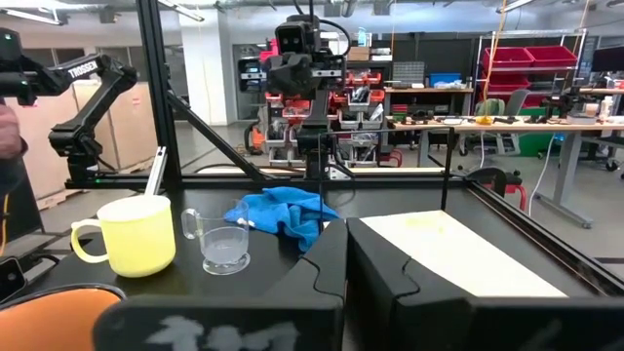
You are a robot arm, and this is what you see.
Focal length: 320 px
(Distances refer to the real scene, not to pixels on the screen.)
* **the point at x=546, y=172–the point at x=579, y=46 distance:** 1.75 metres
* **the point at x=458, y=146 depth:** 3.69 metres
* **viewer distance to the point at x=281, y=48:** 0.52 metres
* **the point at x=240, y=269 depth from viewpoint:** 0.44 metres
